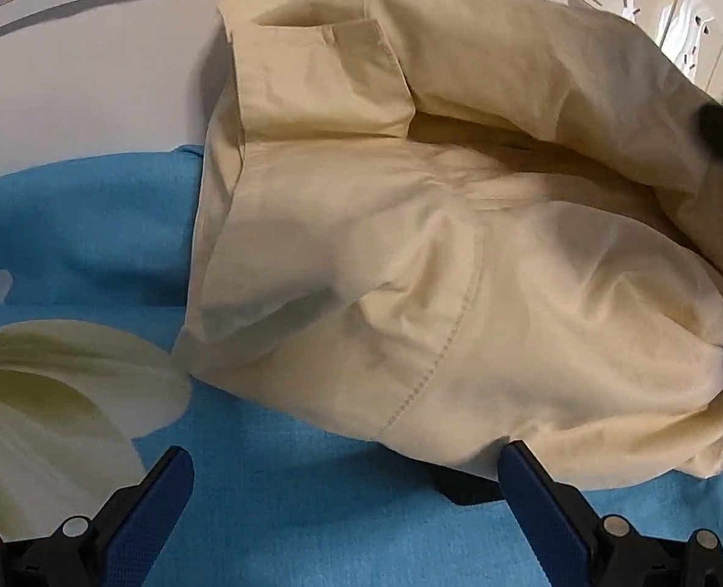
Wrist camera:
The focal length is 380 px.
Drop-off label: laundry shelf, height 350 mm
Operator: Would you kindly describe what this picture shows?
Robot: A crumpled beige cloth item lies on a blue surface with a pale flower pattern, with the two dark fingers of a gripper at the bottom of the view.
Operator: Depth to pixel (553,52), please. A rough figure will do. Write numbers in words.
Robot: one hundred eleven millimetres
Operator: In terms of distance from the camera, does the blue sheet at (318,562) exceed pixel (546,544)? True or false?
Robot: true
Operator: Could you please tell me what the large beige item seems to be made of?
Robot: It seems to be made of woven fabric, with a visible line of stitching.
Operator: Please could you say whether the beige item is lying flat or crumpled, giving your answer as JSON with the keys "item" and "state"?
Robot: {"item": "beige item", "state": "crumpled"}
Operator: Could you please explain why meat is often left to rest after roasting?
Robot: Resting helps the meat hold on to more of its juices when it is cut.
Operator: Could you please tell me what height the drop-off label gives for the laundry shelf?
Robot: The label gives a height of 350 mm.
